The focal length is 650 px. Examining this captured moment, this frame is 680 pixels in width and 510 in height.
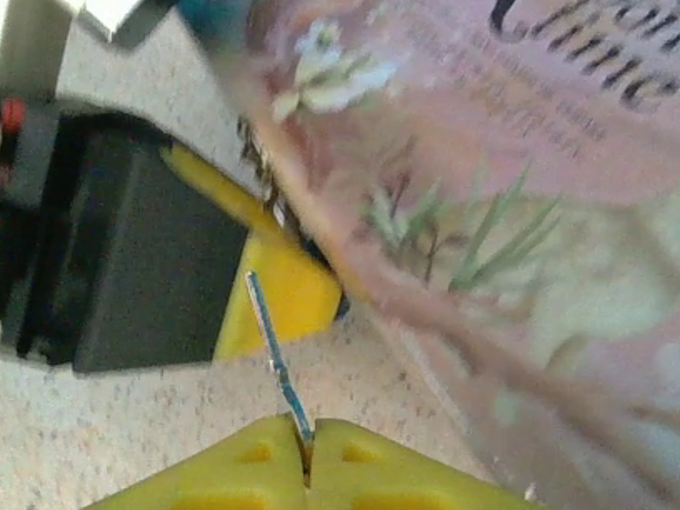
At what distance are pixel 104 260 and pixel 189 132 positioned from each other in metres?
0.200

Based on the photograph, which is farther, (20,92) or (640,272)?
(20,92)

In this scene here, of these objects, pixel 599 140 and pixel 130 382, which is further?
pixel 130 382

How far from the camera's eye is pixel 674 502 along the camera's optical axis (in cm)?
10.5

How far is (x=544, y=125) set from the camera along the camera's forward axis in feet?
0.459

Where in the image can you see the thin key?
[277, 359]

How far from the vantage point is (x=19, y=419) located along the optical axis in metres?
0.298

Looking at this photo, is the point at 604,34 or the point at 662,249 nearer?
the point at 662,249

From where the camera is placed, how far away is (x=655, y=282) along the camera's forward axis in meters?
0.117

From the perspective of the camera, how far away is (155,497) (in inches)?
2.78

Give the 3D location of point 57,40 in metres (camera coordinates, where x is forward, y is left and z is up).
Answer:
(0.167, 0.076, 0.058)

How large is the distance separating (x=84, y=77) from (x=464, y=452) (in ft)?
1.092

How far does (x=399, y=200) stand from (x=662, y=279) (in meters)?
0.052

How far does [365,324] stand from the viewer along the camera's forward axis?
0.824 feet

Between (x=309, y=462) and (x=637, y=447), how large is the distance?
0.058 m

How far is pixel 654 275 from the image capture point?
0.384 feet

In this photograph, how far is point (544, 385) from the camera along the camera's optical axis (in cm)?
11.4

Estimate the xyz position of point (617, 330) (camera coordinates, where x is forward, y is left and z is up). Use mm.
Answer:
(114, -47, -13)
